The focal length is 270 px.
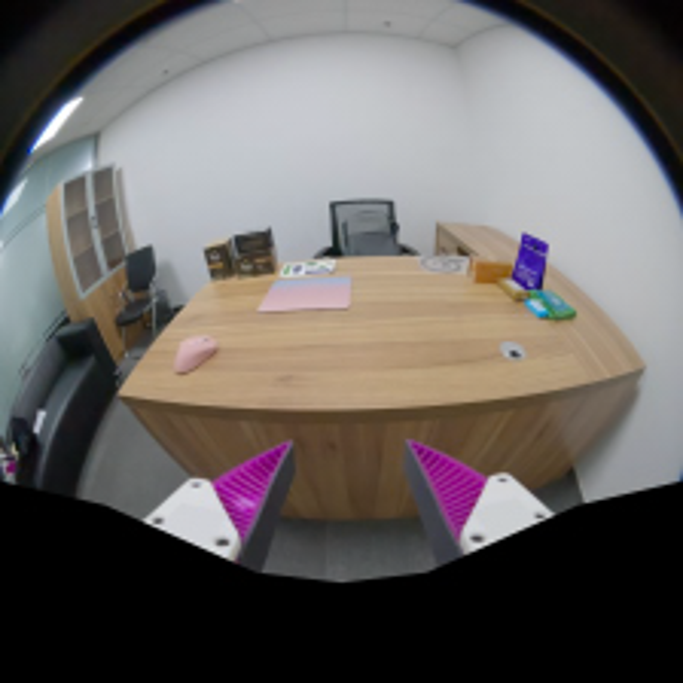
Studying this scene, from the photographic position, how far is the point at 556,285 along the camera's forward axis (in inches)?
31.62

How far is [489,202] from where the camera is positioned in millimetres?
1624

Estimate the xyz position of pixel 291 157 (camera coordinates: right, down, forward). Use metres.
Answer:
(-0.387, -1.400, 1.653)

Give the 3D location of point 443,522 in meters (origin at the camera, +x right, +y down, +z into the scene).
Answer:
(0.037, 0.066, 0.075)

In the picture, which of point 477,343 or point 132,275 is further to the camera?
point 132,275

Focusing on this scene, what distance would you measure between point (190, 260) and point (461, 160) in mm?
2531

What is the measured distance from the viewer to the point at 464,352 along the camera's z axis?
534mm

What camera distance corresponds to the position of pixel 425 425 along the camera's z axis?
18.49 inches

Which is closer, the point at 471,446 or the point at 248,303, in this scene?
the point at 471,446

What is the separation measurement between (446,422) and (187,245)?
8.204ft

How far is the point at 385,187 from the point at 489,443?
6.236 ft

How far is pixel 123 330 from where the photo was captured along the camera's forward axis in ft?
6.026

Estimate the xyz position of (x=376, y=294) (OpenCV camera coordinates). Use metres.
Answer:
(0.101, -0.136, 0.767)

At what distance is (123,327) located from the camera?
72.24 inches

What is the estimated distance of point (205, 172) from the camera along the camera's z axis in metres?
1.670

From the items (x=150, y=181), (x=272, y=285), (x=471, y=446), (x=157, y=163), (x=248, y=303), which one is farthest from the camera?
(x=150, y=181)

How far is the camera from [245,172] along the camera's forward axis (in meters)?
1.709

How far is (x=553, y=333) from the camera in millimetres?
556

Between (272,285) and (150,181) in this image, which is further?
(150,181)

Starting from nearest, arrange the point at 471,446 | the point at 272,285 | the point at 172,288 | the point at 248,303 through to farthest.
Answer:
the point at 471,446 → the point at 248,303 → the point at 272,285 → the point at 172,288

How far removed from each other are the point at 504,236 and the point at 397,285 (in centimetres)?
120.2

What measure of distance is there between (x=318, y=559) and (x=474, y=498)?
1.000 metres

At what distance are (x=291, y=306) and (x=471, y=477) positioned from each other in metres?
0.682
